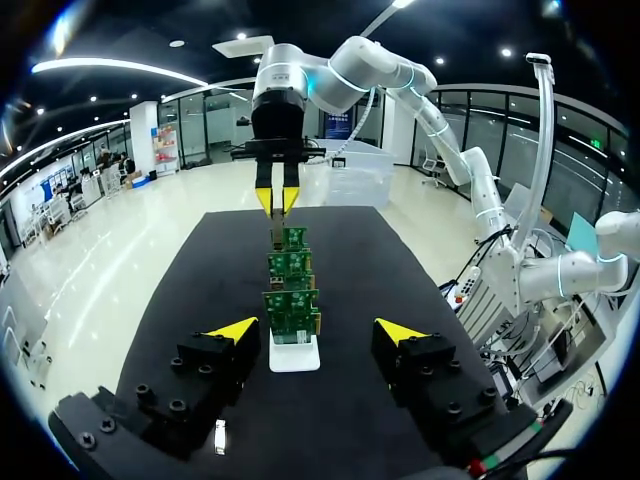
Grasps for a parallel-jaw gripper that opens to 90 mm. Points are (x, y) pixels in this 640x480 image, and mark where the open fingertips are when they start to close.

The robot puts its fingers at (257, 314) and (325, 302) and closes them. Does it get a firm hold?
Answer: Yes

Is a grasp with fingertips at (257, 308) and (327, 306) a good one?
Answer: Yes

